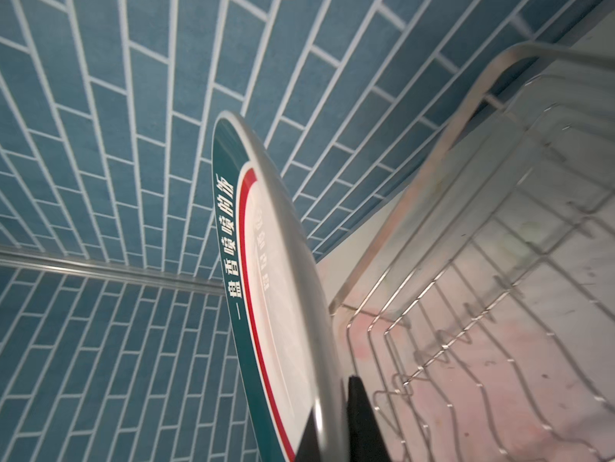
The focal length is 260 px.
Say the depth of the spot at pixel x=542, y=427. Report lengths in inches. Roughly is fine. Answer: 7 inches
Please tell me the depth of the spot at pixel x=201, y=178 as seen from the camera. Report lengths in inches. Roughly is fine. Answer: 18 inches
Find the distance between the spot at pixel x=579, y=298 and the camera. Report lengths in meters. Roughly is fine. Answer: 0.18 meters
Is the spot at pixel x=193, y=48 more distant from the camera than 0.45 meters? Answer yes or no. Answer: no
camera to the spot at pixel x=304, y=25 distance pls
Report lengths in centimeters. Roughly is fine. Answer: 27 centimeters
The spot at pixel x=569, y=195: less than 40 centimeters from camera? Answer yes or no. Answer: yes
